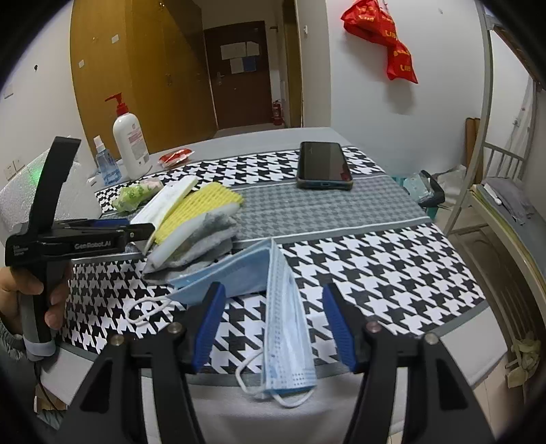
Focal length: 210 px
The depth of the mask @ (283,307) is 11 cm.
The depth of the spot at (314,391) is 10 cm.
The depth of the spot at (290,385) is 9 cm.
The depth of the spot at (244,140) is 45 cm.
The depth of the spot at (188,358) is 6 cm.
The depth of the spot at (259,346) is 13 cm.
